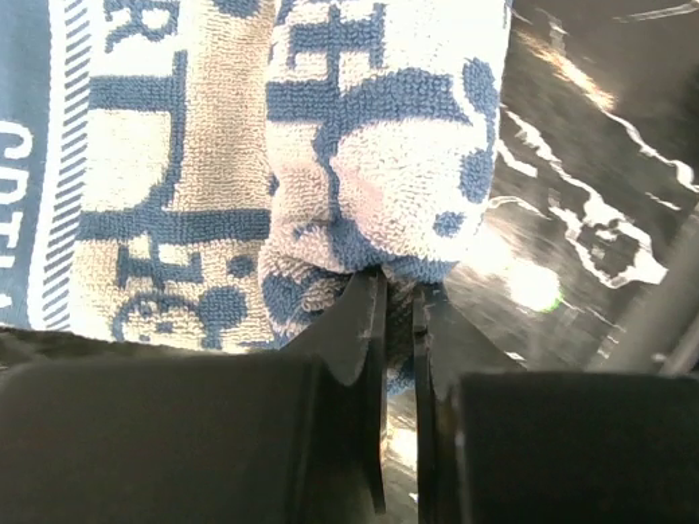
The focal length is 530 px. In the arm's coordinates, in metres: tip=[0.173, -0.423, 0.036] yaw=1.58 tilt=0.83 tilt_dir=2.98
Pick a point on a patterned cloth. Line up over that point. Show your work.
Patterned cloth: at (137, 195)
Where the gripper would land: (403, 274)
Offset right in the picture ≈ -0.076 m
Offset up in the picture ≈ 0.022 m
Picture right, in the arm's axes = (cos(yaw), sin(yaw)) = (cos(1.58), sin(1.58)) = (-0.009, 1.000)
Picture up, in the arm's axes = (-sin(yaw), cos(yaw)) = (-1.000, -0.009)
Move = offset right × picture right + offset up × picture up = -0.076 × (-0.009, 1.000) + 0.022 × (-1.000, -0.009) = (-0.021, -0.076) m
Goal = tip + move = (0.173, -0.423) + (-0.021, -0.076) = (0.152, -0.499) m
Length of the move = √((-0.021)² + (-0.076)²) = 0.079 m
Lined up before the move (within 0.02 m)? 0.079 ≥ 0.02, so no
